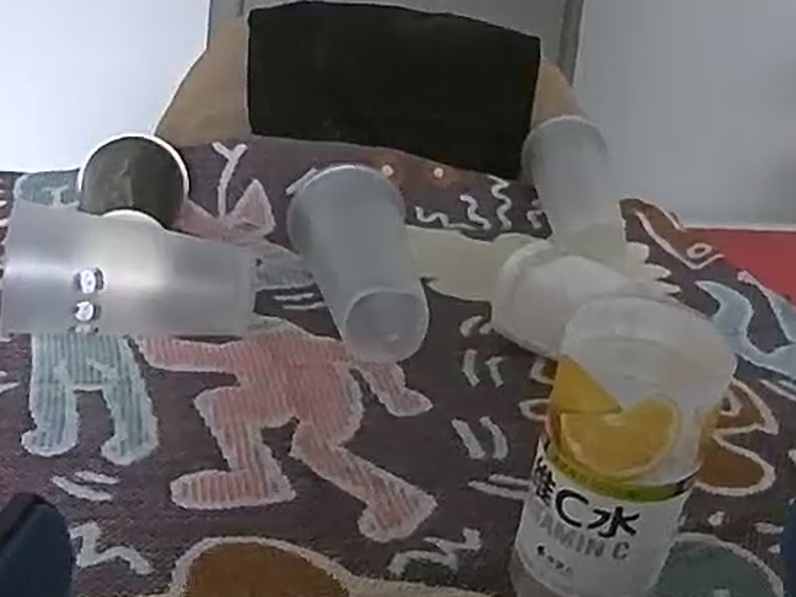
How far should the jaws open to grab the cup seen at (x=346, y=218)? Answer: Probably around 6.4cm.
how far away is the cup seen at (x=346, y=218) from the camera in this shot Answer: About 60.1cm.
